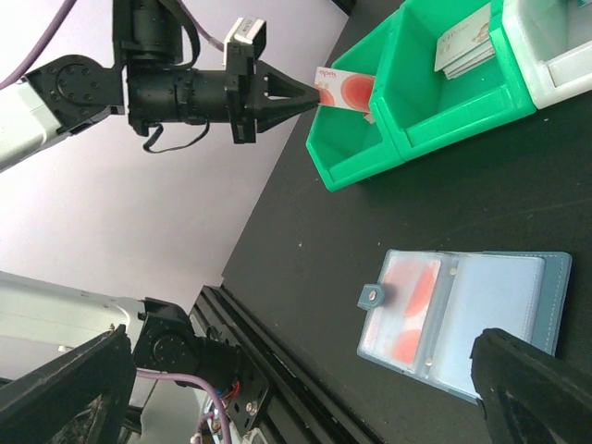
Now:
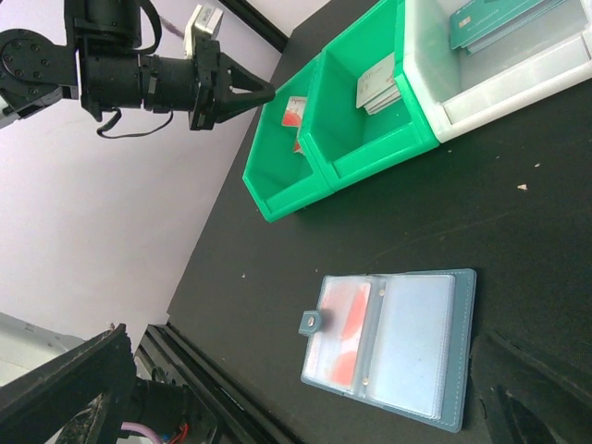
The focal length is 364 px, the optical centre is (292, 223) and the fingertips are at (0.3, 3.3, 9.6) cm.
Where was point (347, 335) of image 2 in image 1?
[411, 312]
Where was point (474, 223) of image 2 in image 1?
[572, 202]
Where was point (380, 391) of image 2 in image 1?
[446, 374]
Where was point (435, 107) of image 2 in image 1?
[536, 67]
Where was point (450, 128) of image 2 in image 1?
[553, 91]
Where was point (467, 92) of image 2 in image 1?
[580, 48]
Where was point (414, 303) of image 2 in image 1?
[492, 285]
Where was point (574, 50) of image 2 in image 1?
out of view
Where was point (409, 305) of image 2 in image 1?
[485, 287]
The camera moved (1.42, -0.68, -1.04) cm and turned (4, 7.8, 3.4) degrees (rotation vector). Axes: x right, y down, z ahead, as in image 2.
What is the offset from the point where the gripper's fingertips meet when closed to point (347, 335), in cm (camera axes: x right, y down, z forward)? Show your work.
Same point in image 1: (411, 312)
Lens distortion: small
Corrected for the turn = (411, 312) rotated by (-4, -7.8, -3.4) degrees = (366, 330)
Disparity in x = 366 - 347 = 19 px
Pixels from centre = 366 - 292 = 74 px
Depth = (focal length × move right - pixels from centre × move ahead) / disparity = (364 × 1.42 - 74 × (-1.04)) / 19 = (516.88 - (-76.96)) / 19 = 593.84 / 19 = 31.3 cm
Right of the camera = (x - centre x) × depth / focal length = (347 - 292) × 31.3 / 364 = 4.7 cm
Down from the camera = (y - centre y) × depth / focal length = (335 - 223) × 31.3 / 364 = 9.6 cm
Offset = (right, down, depth) - fingertips = (4.7, 9.6, 31.3) - (0.3, 3.3, 9.6) = (4.4, 6.3, 21.7) cm
Would closing now pinch that exact spot? no
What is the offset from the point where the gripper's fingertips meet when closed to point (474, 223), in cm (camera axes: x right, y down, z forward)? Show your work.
Same point in image 1: (572, 202)
Lens distortion: small, but the point shifts too little to triangulate reliably
Depth ≈ 27.0 cm
Right of the camera = (x - centre x) × depth / focal length = (474 - 292) × 27.0 / 364 = 13.5 cm
Down from the camera = (y - centre y) × depth / focal length = (223 - 223) × 27.0 / 364 = 0.0 cm
Offset = (right, down, depth) - fingertips = (13.5, 0.0, 27.0) - (0.3, 3.3, 9.6) = (13.2, -3.3, 17.4) cm
Would closing now pinch that exact spot? no
